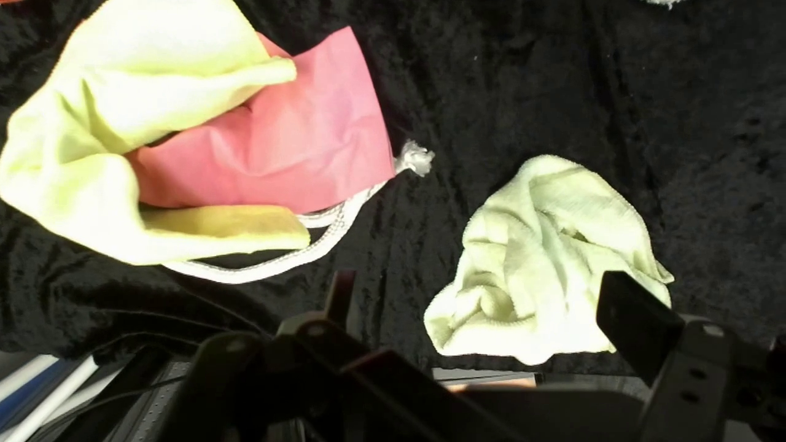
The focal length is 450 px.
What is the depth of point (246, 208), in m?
0.325
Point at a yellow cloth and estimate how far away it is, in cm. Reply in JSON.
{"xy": [142, 104], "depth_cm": 27.7}
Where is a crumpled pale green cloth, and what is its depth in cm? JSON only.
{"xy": [546, 245], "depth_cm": 31.0}
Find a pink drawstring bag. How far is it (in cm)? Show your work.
Pixel: (276, 148)
Edges: (152, 204), (377, 98)
Span in the image = √((377 − 152)² + (204 − 98)²) = 249 px
Actual span ≈ 17.5 cm
Distance from the camera = focal length × actual span / span in the image = 450 × 17.5 / 249 = 31.6 cm
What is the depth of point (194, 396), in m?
0.090
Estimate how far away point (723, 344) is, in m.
0.109
